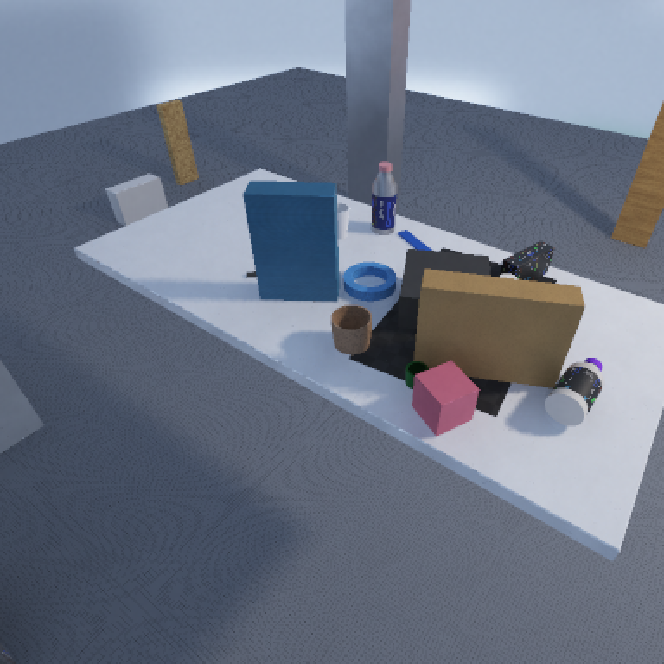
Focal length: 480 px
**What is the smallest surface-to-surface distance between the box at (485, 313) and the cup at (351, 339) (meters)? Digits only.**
0.08

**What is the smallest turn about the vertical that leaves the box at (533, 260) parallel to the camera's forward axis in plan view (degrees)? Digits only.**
57

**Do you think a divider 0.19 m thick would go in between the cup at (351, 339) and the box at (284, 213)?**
No.

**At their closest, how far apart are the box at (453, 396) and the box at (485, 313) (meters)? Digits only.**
0.04

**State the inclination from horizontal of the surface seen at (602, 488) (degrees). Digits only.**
0

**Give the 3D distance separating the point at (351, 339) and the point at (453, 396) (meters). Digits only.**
0.22

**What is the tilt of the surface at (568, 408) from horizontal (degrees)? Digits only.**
89

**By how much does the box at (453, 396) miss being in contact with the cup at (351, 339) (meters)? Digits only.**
0.14

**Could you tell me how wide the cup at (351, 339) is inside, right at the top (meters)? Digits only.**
0.07

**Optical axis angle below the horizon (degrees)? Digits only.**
40

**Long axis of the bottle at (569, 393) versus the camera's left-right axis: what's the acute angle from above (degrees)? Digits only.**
47

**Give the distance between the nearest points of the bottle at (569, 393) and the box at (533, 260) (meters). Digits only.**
0.24

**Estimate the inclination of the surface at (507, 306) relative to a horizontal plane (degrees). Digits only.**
89

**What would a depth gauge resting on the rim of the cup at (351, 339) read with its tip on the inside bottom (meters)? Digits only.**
0.06

